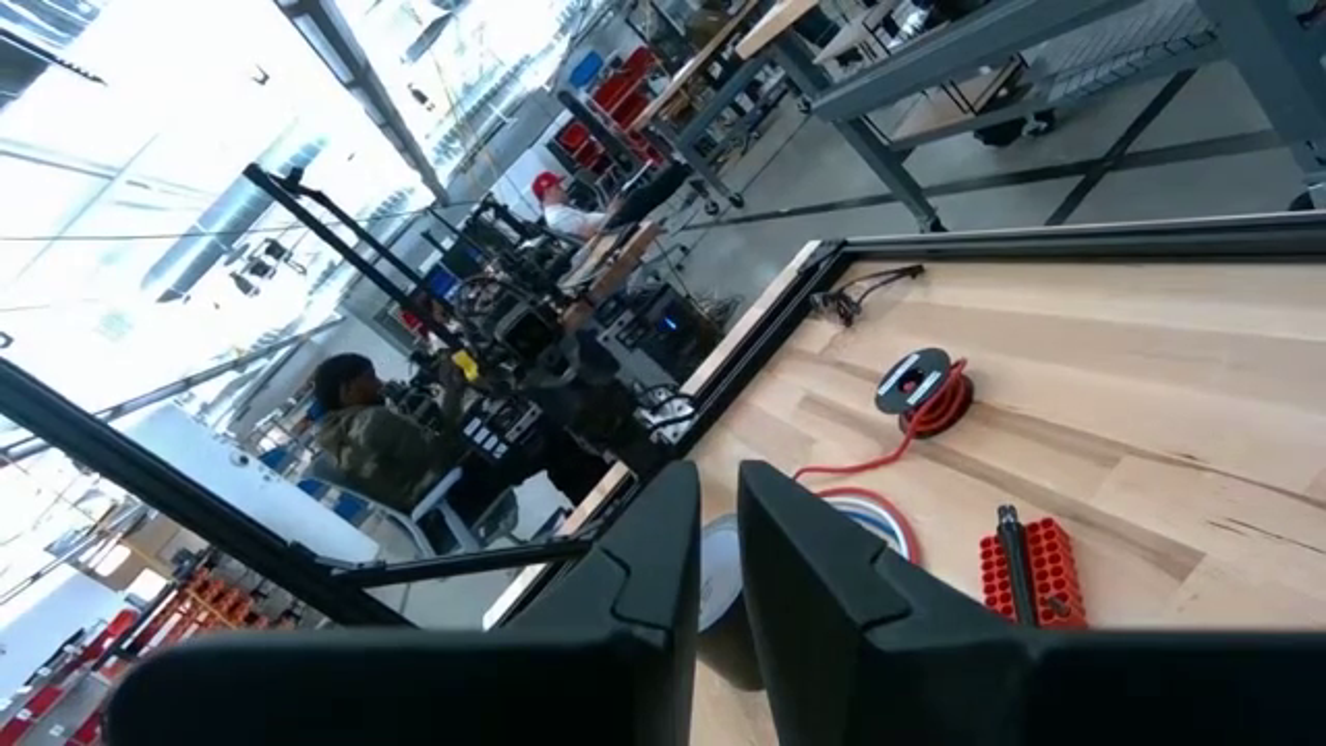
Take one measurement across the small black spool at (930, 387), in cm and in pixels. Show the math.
Actual span ≈ 5.9 cm
Opposite edges: (897, 421), (951, 367)
Apparent span = √((951 - 897)² + (421 - 367)²) = 76 px
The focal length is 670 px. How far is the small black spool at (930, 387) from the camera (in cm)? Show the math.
Distance = focal length × actual span / apparent span = 670 × 5.9 / 76 = 52.0 cm
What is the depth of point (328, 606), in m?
0.758
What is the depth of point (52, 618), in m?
3.882
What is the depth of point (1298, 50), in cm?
106.6
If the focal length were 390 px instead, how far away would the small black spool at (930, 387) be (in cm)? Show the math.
Distance = focal length × actual span / apparent span = 390 × 5.9 / 76 = 30.3 cm
